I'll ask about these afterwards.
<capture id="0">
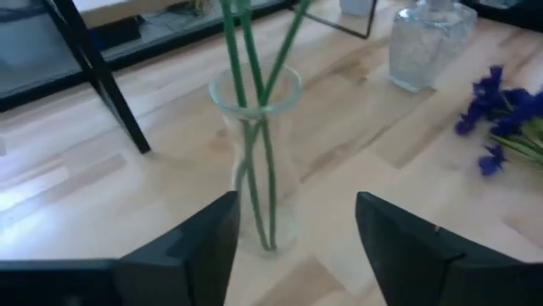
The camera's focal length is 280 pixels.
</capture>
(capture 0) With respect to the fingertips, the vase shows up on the right side of the frame.
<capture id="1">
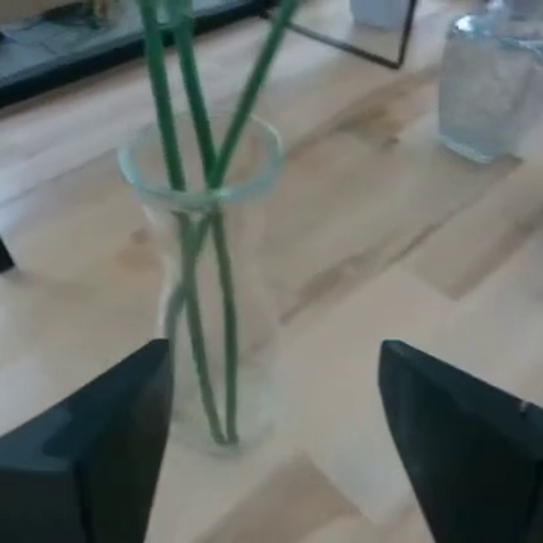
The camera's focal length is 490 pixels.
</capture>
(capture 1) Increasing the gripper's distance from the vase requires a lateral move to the left.
